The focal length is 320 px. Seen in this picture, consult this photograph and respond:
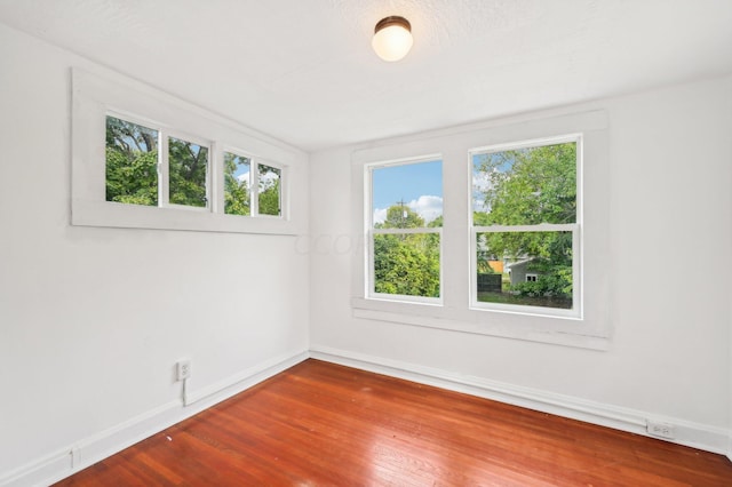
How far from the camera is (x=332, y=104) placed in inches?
101

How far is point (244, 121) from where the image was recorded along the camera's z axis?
2918 millimetres

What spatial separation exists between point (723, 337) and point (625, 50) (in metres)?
1.92

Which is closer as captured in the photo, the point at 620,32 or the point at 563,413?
the point at 620,32

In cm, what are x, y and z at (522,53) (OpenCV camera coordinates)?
(90, -110, 187)

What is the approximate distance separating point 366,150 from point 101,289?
2538 mm

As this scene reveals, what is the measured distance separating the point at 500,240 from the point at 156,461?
2993 mm

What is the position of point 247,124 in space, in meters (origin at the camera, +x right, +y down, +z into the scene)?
(-1.08, -1.09, 2.97)

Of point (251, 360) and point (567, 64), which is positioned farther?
point (251, 360)

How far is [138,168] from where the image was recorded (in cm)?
231

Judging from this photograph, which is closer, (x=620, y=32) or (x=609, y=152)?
(x=620, y=32)

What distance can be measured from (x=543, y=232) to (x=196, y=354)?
3040 millimetres

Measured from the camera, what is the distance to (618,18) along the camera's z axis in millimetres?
1579

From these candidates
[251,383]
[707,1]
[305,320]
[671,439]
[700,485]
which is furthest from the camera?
[305,320]

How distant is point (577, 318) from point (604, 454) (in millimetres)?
925

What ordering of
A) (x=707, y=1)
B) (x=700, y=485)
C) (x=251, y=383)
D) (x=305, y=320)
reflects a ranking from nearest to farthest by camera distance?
(x=707, y=1) → (x=700, y=485) → (x=251, y=383) → (x=305, y=320)

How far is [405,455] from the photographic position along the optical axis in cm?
206

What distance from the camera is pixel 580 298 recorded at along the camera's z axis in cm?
258

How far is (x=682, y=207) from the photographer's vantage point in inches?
86.4

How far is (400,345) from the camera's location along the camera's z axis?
3.29 meters

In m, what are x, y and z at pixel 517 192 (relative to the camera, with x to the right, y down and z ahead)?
(1.33, -0.45, 2.85)

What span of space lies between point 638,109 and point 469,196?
131 cm

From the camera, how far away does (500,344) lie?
2801 millimetres
